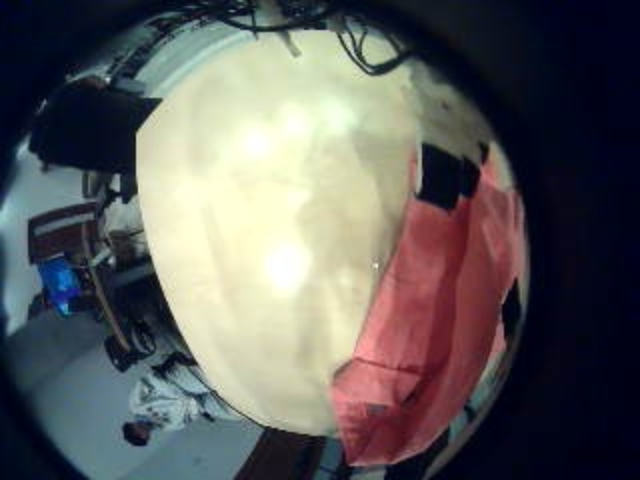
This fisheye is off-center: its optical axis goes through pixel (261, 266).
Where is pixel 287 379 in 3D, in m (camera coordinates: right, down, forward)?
(0.037, 0.164, 0.183)

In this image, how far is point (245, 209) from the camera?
135mm

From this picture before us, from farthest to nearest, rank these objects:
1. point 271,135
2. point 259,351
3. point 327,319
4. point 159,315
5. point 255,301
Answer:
point 159,315
point 259,351
point 255,301
point 327,319
point 271,135

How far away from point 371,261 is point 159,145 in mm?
310

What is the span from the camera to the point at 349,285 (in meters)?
0.116

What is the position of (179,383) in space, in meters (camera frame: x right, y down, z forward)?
(-0.598, 0.847, 0.813)

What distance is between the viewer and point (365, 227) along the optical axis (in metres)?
0.098

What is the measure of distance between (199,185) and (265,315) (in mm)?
164

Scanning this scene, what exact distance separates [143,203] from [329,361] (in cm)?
36.7

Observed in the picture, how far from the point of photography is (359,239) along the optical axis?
103 mm

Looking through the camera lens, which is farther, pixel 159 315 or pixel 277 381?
pixel 159 315

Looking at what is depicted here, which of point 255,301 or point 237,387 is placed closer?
point 255,301

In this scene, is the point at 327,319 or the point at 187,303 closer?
the point at 327,319

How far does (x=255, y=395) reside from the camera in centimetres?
23.5

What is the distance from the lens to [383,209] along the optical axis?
0.289 ft

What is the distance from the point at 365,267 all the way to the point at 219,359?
26.7 cm

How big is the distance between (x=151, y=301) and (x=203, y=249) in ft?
6.605

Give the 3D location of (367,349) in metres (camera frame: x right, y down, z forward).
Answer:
(0.105, 0.083, 0.118)

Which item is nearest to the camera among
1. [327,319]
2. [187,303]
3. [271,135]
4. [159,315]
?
[271,135]

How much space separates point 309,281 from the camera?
0.130m

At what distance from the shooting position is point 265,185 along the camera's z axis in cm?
12.0

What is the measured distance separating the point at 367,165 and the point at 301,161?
5.2 centimetres

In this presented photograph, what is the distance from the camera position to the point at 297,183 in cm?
10.9
